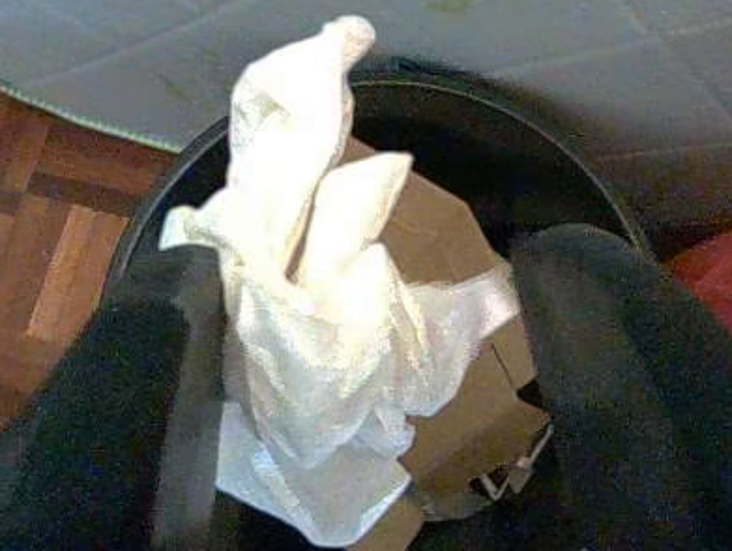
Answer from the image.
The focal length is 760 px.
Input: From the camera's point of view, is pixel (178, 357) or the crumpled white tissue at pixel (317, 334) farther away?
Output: crumpled white tissue at pixel (317, 334)
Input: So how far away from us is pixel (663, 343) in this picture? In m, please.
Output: 0.070
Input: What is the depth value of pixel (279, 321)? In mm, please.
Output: 95
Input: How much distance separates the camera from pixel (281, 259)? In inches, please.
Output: 3.9
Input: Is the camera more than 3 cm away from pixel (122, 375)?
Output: yes
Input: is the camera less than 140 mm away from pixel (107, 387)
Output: yes
